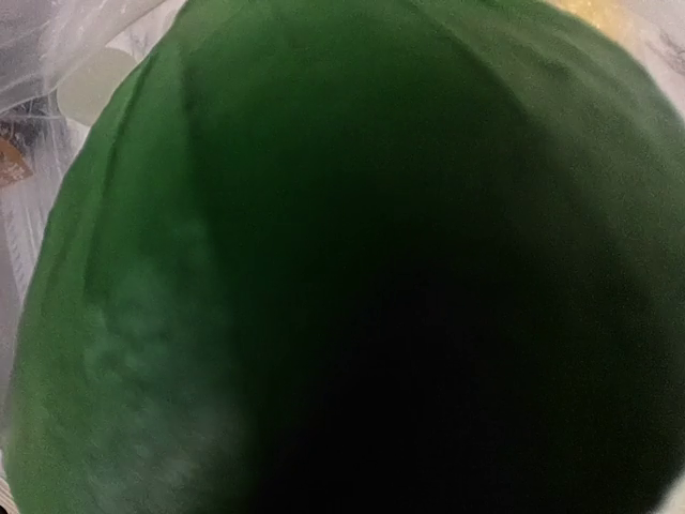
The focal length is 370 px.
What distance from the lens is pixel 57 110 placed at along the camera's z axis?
25.5cm

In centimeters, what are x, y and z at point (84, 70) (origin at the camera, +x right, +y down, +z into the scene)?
(-22.0, -16.2, 24.5)

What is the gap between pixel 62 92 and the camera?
0.25m

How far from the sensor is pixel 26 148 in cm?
27.1

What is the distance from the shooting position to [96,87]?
23.7cm

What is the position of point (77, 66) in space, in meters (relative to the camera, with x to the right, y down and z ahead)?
(-0.233, -0.170, 0.249)

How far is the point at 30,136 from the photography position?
0.27 m

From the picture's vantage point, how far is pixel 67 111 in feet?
0.82

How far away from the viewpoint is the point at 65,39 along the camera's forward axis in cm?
26.2

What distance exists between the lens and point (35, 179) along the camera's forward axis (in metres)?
0.26

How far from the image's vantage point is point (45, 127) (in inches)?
10.26
